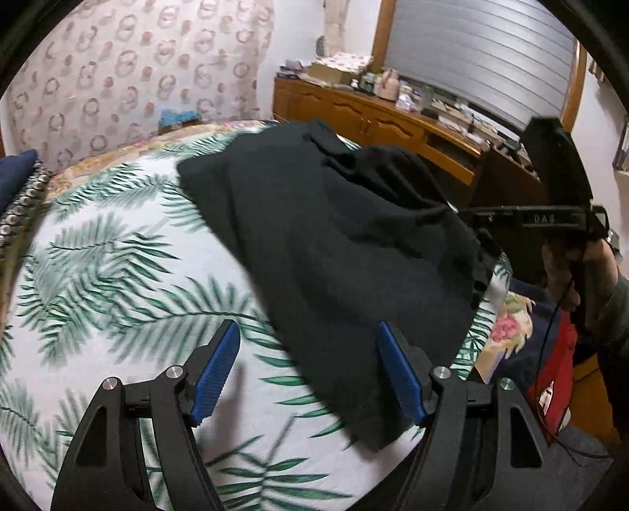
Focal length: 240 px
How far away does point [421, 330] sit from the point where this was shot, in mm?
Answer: 140 mm
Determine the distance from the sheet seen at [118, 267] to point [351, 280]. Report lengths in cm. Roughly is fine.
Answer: 19 cm
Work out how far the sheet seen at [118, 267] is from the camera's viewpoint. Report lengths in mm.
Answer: 162 mm
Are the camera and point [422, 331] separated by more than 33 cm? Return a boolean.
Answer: false
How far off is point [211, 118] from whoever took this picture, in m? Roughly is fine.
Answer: 1.65 m
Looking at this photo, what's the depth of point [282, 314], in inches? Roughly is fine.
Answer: 6 in
